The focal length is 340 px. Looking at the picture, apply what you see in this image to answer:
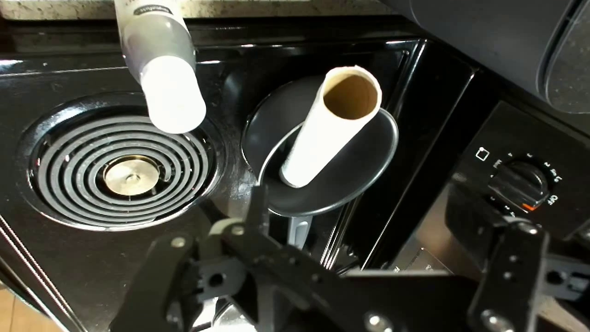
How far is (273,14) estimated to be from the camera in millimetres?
419

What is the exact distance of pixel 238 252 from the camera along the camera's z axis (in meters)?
0.105

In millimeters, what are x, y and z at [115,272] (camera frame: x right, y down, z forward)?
(-302, 175, 562)

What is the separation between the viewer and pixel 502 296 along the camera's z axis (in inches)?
3.03

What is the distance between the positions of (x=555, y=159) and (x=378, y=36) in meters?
0.250

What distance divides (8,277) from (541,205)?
2.611 ft

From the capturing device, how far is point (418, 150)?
1.714 feet

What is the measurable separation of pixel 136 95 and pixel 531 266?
14.68 inches

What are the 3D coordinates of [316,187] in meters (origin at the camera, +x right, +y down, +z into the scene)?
(0.030, 0.032, 0.520)

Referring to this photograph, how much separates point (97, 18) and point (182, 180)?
0.212 m

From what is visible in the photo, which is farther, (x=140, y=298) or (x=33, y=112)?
(x=33, y=112)

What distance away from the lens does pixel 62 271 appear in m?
0.509

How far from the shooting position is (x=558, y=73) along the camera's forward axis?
0.693 feet

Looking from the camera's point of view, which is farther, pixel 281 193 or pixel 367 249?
pixel 367 249

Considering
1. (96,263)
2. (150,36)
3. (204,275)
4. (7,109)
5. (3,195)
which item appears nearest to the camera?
(204,275)

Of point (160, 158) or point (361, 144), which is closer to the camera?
point (160, 158)

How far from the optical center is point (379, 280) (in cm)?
9.5

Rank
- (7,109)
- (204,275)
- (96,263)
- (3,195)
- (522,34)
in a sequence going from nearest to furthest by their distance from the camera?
1. (204,275)
2. (522,34)
3. (7,109)
4. (3,195)
5. (96,263)

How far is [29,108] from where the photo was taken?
328 mm

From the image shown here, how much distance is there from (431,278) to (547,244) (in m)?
0.046

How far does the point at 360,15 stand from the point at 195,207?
372 mm

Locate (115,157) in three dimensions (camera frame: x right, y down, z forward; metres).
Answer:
(-0.212, -0.011, 0.395)

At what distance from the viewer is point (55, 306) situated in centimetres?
55.6
